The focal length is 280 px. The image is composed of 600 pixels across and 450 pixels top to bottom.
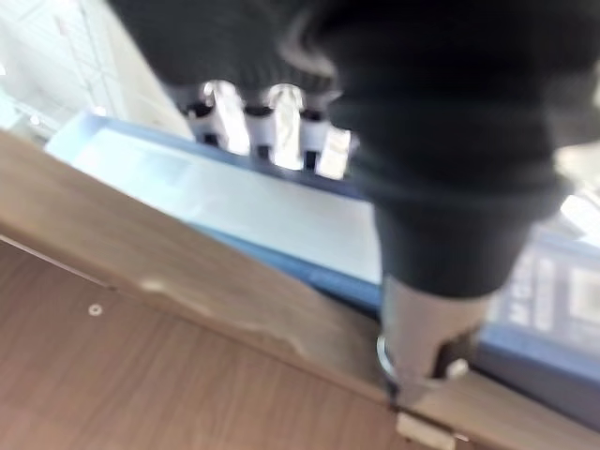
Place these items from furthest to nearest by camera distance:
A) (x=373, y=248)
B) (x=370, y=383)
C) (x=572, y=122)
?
(x=373, y=248) > (x=370, y=383) > (x=572, y=122)

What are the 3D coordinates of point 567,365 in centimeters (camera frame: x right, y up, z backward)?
(6.6, -3.4, -7.1)

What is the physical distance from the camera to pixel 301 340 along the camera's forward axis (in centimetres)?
6.7

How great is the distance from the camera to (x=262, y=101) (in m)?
0.083

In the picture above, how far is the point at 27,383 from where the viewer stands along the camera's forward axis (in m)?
0.287

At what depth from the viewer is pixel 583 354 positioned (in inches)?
2.82

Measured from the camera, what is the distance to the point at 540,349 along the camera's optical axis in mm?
75

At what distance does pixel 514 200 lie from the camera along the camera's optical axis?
1.70 inches

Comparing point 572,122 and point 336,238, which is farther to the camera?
point 336,238

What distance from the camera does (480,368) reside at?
0.278ft

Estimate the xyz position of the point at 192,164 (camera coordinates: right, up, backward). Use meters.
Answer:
(-0.042, 0.025, -0.104)

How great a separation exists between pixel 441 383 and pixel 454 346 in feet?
0.078

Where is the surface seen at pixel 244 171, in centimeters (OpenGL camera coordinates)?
(-2.3, 2.2, -10.4)

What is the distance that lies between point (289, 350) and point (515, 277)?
0.077 metres

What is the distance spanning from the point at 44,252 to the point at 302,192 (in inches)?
2.78

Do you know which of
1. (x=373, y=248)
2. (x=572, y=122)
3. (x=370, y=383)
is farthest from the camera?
(x=373, y=248)

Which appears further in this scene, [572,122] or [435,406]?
[435,406]

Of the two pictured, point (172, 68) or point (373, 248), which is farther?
point (373, 248)

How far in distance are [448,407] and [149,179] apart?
12.1 centimetres

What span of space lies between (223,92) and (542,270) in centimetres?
11.3

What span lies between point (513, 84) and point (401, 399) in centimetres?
7.3

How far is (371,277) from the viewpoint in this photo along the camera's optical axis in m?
0.087

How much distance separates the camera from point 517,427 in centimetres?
8.3
